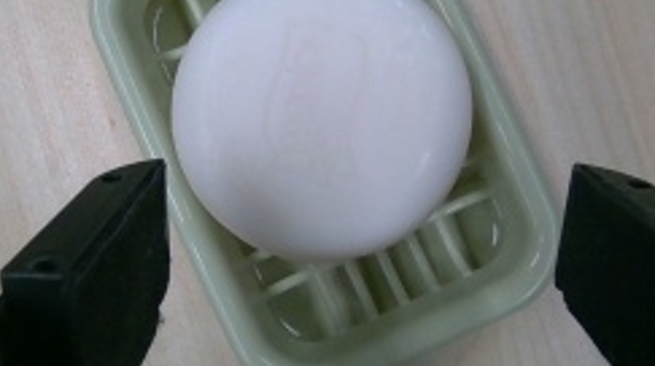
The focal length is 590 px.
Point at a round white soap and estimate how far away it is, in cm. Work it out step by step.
Position in the image: (322, 92)
Endpoints: (173, 111), (470, 111)
Size in pixels = 470 - 173 = 297 px
True size ≈ 6.1 cm
Distance = focal length × true size / size in pixels = 590 × 6.1 / 297 = 12.1 cm
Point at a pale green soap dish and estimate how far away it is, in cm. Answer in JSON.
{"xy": [324, 324], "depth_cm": 15.2}
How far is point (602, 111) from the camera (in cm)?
17.0
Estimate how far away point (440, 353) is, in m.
0.17
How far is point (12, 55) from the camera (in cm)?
17.7
